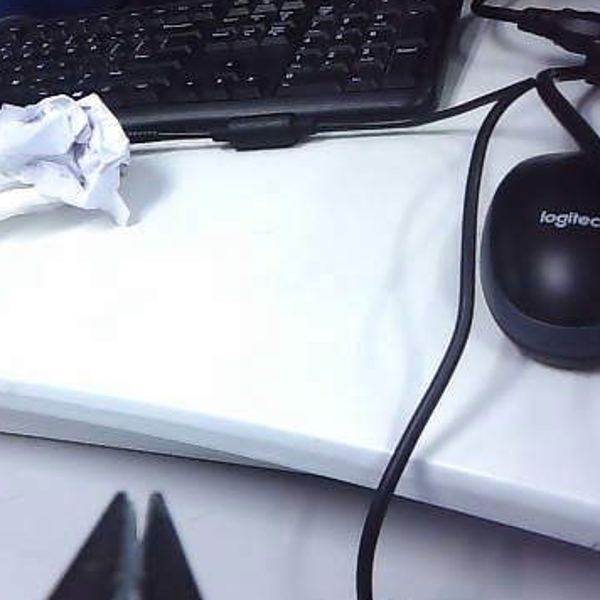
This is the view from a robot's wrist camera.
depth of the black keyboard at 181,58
Approx. 0.465m
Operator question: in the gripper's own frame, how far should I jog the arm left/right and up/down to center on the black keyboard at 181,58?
0.016m to the left, 0.085m down
